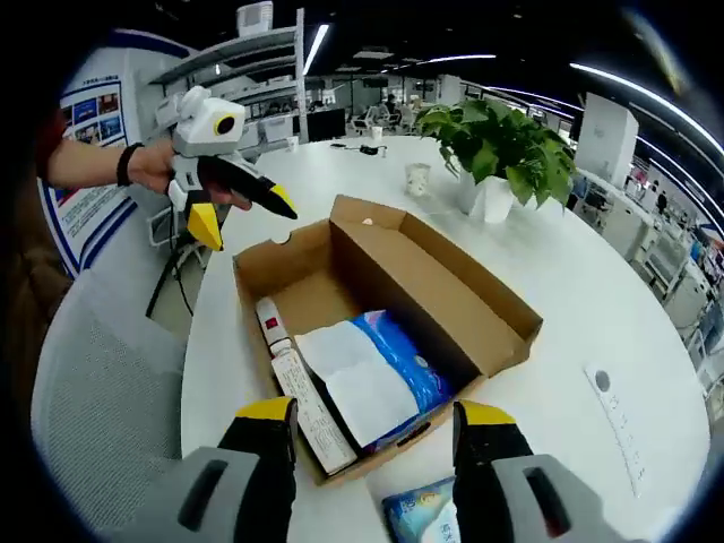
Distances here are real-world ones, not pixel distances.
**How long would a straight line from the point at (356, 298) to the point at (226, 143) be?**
27.3 cm

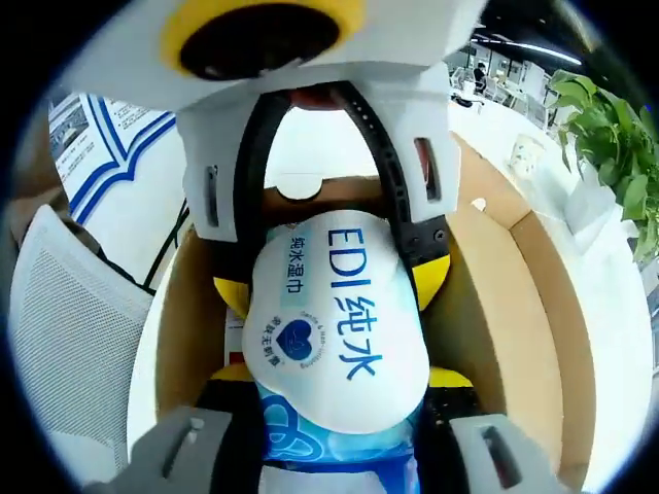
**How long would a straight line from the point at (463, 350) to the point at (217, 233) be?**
12.9 cm

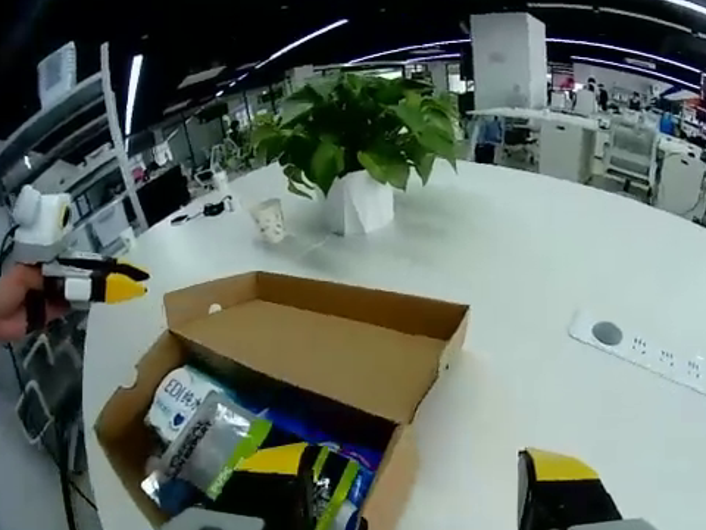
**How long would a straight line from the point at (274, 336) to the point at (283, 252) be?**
32.0 cm

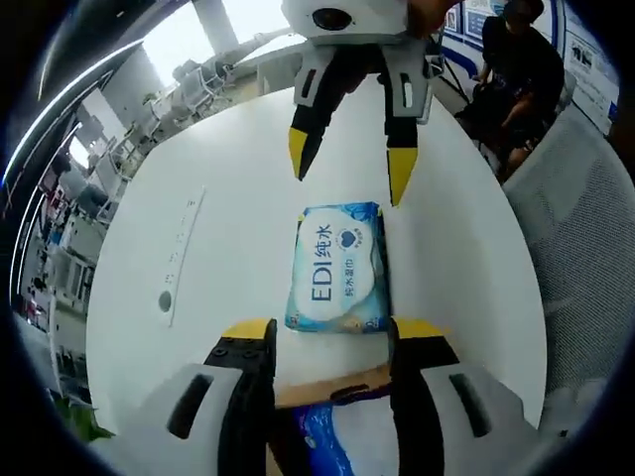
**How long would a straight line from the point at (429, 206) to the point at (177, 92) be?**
328.0 cm

